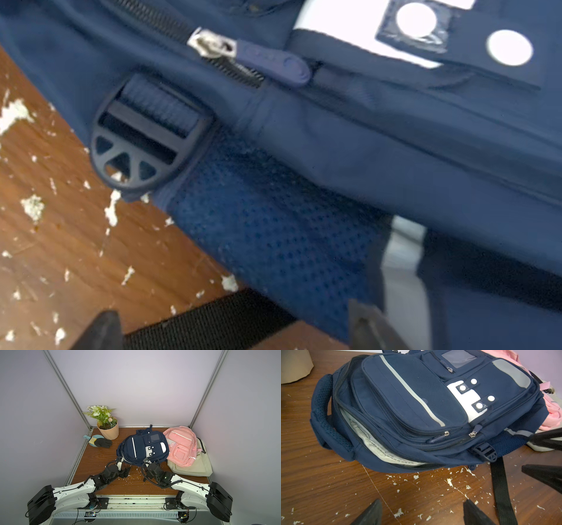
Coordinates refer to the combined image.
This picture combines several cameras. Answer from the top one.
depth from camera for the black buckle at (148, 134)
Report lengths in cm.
That's 14.3 centimetres.
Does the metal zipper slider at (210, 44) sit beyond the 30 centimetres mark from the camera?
No
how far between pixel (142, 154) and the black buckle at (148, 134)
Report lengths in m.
Looks like 0.007 metres.
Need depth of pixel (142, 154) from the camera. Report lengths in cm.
It's 14.2 centimetres away.
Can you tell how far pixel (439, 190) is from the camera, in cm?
15.1 centimetres.
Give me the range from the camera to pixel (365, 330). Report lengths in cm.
Estimated at 9.6 centimetres.
